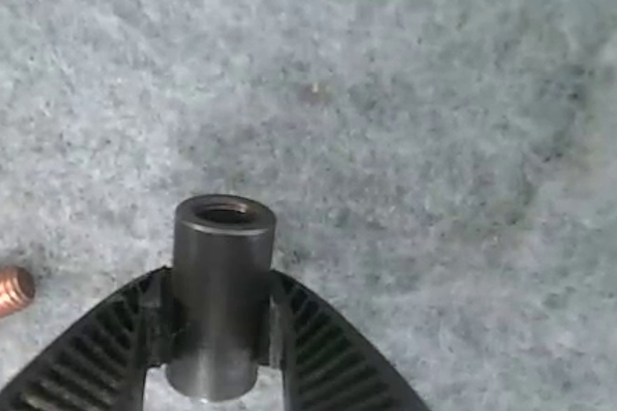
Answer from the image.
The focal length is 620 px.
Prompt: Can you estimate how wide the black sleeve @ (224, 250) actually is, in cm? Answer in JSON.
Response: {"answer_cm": 1.7}

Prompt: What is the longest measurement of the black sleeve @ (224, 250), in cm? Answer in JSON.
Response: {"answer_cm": 3.8}

